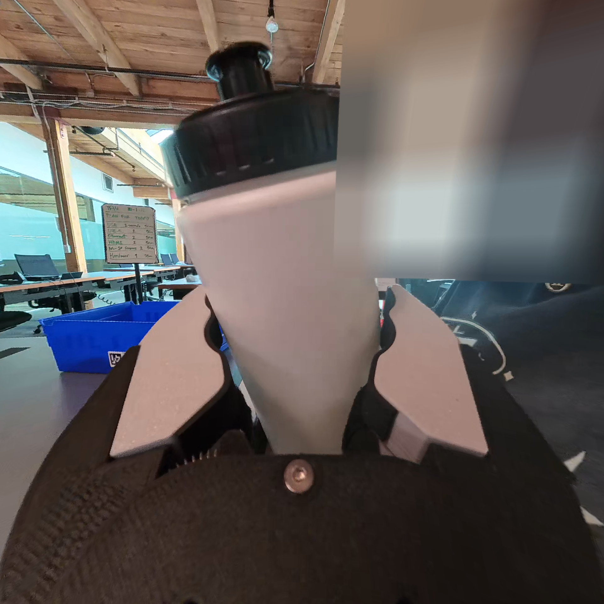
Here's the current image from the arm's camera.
1. From this vantage point, how far off is the white bottle located at [277, 277], in cm? Return JSON.
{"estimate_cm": 7.5}
2. What distance is the grey table located at [39, 408] from the camera at, in cm? Return JSON.
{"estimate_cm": 35.4}
3. Can you estimate how far the white bottle located at [277, 277] is from pixel [152, 111], in cm? Return JSON.
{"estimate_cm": 502.2}
4. Find the distance between pixel [220, 175] and the camera. [cm] Return JSON.
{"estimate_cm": 6.6}
